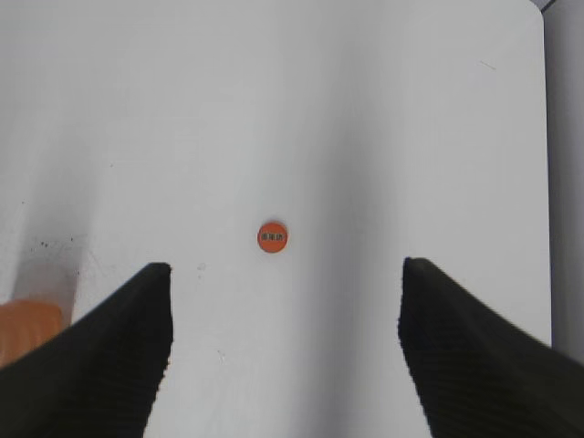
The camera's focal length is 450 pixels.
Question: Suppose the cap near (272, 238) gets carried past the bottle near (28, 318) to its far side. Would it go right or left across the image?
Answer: Left.

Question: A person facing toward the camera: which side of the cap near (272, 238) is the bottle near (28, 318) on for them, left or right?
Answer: Right.

